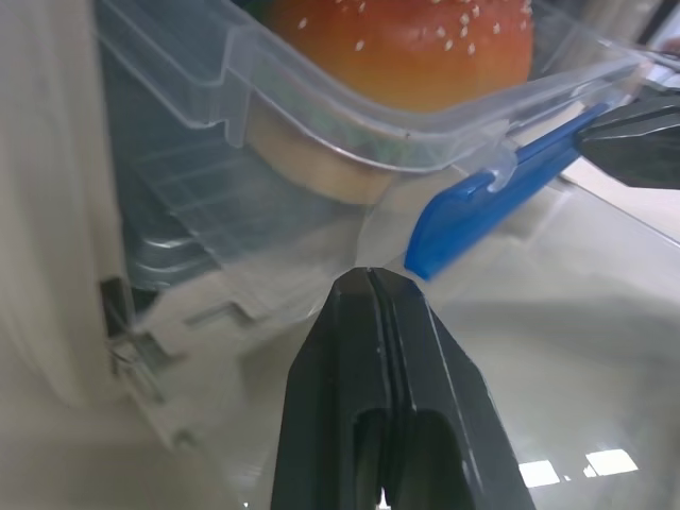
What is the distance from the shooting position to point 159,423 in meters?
0.111

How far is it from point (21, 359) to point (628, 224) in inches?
12.26

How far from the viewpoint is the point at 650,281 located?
225 mm

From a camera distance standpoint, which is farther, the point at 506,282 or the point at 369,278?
the point at 506,282

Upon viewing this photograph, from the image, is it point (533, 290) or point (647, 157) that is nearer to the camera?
point (647, 157)

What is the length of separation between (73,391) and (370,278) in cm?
8.5

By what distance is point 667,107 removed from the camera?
0.137 m

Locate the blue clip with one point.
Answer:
(478,207)

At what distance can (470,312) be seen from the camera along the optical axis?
178 mm

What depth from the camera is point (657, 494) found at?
13.6 cm

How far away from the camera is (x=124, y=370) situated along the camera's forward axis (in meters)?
0.114

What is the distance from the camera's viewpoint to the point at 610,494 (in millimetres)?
132

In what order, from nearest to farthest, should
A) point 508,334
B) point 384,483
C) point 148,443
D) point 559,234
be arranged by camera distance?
point 384,483 → point 148,443 → point 508,334 → point 559,234

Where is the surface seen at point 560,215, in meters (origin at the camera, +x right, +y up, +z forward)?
(0.135, 0.026, 0.255)

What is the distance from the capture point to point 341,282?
0.082 m

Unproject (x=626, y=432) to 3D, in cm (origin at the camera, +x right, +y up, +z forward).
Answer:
(10.4, -6.4, 15.1)

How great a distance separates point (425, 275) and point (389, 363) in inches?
2.02
